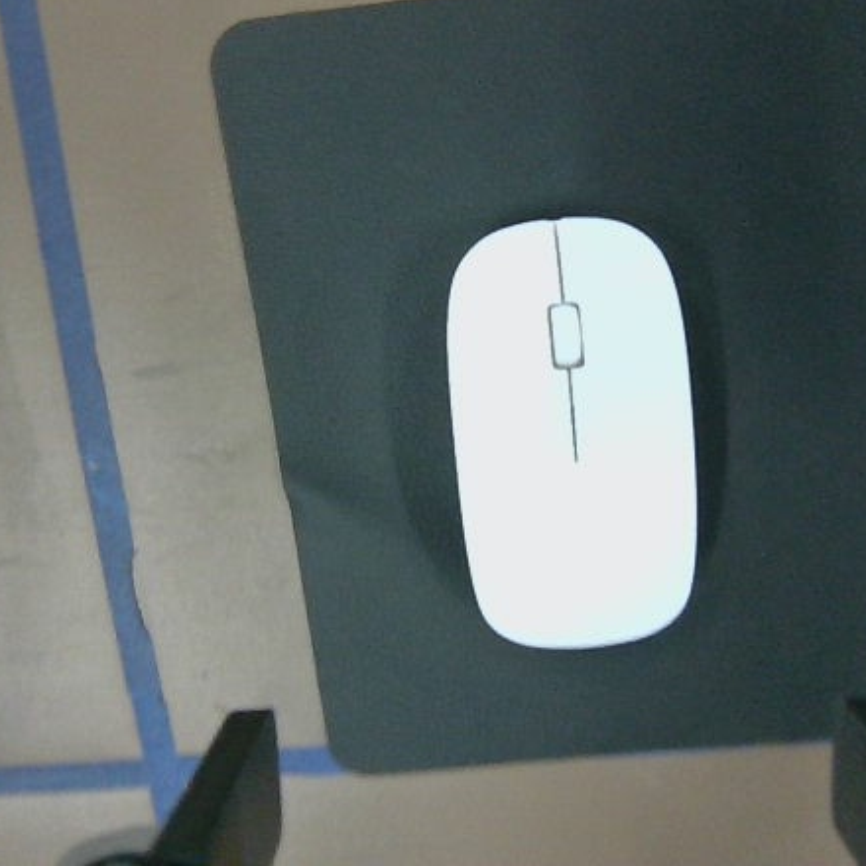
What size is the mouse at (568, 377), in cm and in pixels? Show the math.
Real size ≈ 11.1 cm
Endpoints: (557, 220), (588, 646)
Apparent size = √((588 - 557)² + (646 - 220)²) = 427 px
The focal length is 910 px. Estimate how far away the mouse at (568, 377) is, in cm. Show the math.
Distance from the camera = focal length × real size / apparent size = 910 × 11.1 / 427 = 23.7 cm
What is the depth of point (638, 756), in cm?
26.4
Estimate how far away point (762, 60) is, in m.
0.221
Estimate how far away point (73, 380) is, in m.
0.241
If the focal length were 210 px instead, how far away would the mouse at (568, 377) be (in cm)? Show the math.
Distance from the camera = focal length × real size / apparent size = 210 × 11.1 / 427 = 5.5 cm
